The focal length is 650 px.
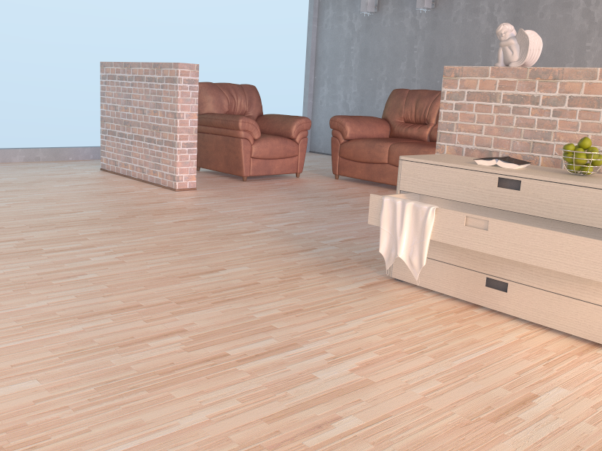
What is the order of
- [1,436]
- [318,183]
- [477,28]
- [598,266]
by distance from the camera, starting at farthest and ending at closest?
[477,28]
[318,183]
[598,266]
[1,436]

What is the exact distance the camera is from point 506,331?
259cm

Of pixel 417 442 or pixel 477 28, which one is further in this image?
pixel 477 28

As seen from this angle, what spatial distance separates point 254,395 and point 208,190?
378 cm

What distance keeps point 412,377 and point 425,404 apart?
7.0 inches

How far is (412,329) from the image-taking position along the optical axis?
8.36 ft

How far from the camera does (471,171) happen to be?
2.80m

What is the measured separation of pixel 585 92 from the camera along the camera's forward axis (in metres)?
2.87

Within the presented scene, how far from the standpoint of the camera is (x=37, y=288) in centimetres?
275

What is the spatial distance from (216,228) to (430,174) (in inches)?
64.5

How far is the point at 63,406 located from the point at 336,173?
5106 mm

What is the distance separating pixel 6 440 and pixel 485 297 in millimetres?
1966

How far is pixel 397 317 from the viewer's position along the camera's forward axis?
8.79 ft

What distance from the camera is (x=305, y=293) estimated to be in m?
2.91

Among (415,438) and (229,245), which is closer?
(415,438)

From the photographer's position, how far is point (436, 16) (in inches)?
301

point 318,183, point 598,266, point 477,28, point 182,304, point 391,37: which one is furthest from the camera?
point 391,37

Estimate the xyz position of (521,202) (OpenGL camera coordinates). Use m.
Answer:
(0.89, 0.09, -2.65)

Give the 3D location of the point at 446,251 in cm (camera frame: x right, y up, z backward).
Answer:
(66, -11, -294)

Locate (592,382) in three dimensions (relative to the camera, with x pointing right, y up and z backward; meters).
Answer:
(0.97, -0.52, -2.17)

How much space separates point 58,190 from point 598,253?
4.17 metres

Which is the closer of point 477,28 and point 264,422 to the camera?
point 264,422

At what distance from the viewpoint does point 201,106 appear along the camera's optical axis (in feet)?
21.4
